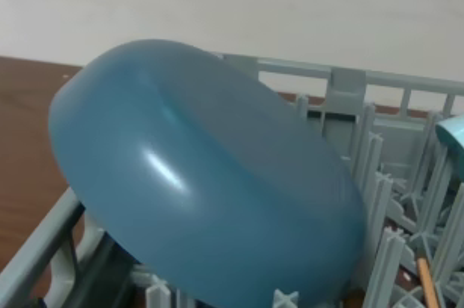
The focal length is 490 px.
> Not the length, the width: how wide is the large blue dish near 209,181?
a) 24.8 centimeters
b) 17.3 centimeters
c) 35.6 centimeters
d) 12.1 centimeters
b)
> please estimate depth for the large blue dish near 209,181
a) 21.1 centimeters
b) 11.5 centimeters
a)
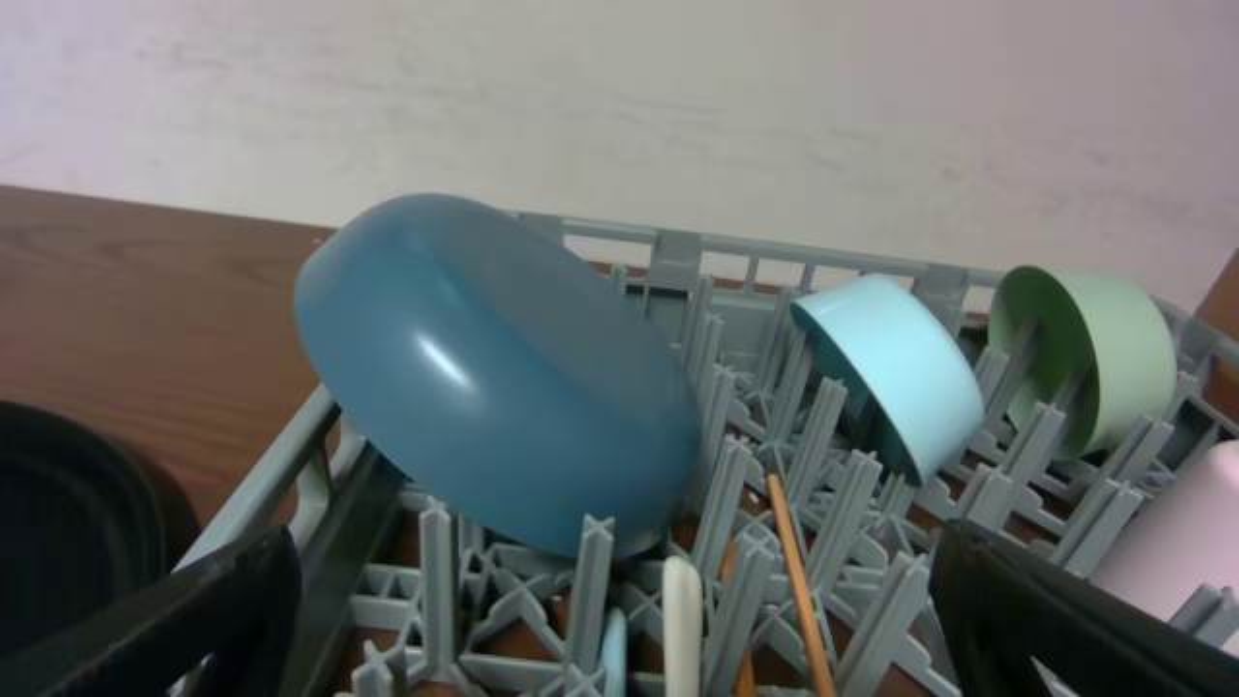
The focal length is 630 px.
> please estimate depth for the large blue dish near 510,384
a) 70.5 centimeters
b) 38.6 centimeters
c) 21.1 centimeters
c)
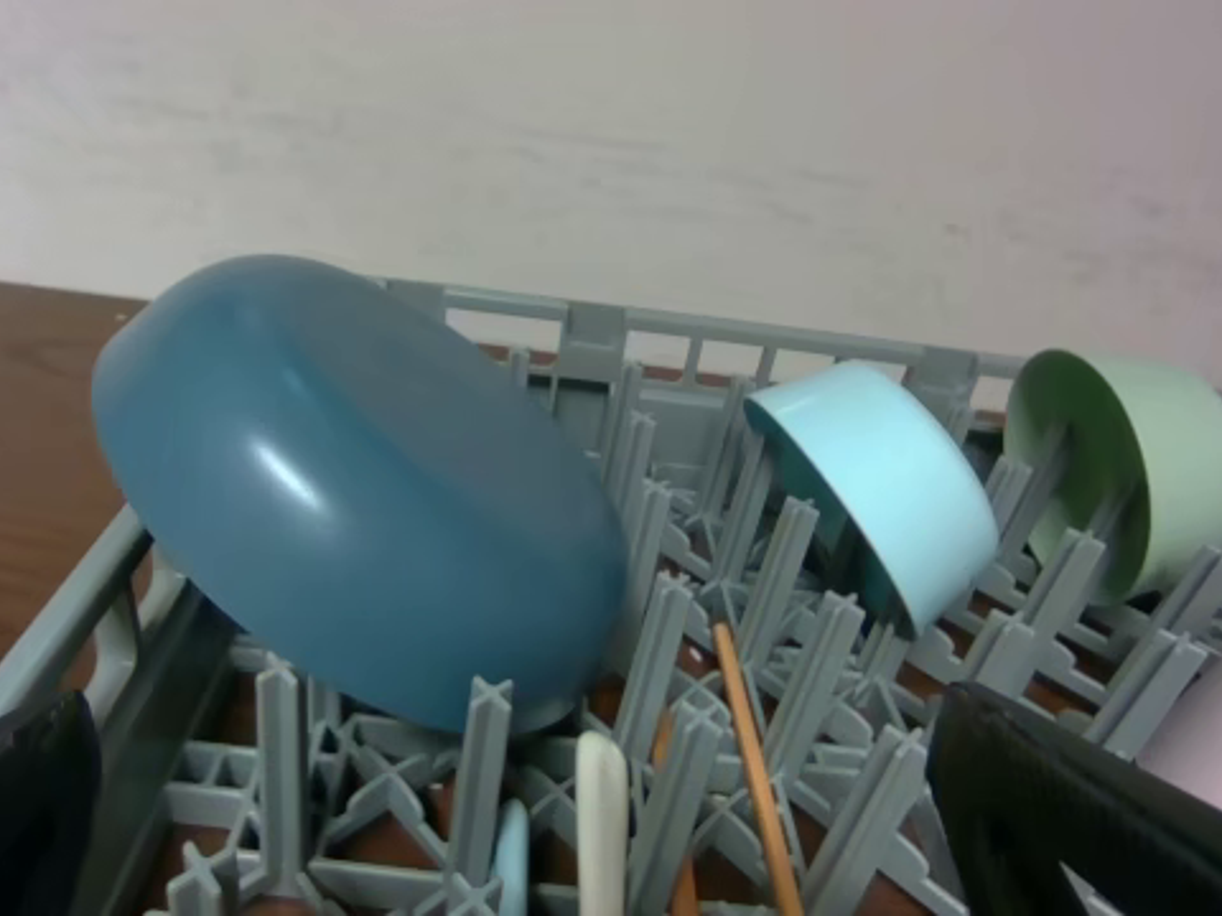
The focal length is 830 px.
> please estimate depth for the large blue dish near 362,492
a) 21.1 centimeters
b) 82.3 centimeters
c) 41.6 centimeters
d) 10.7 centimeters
a)
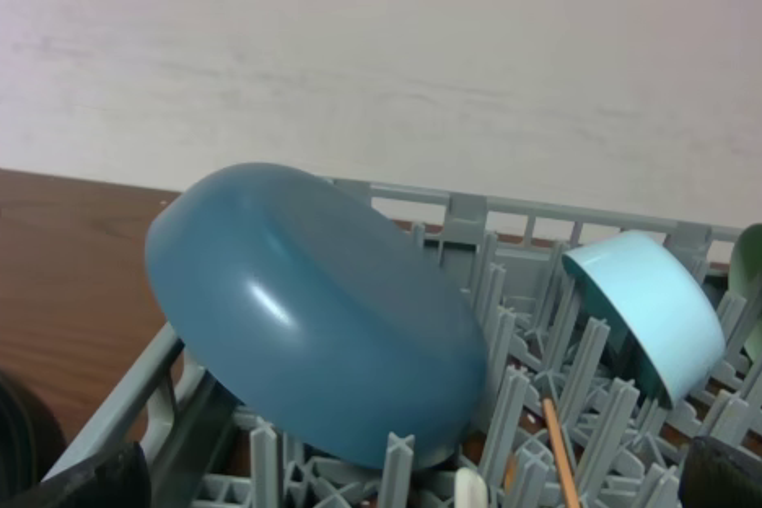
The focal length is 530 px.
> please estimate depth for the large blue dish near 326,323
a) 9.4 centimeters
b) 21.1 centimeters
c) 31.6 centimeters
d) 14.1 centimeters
b)
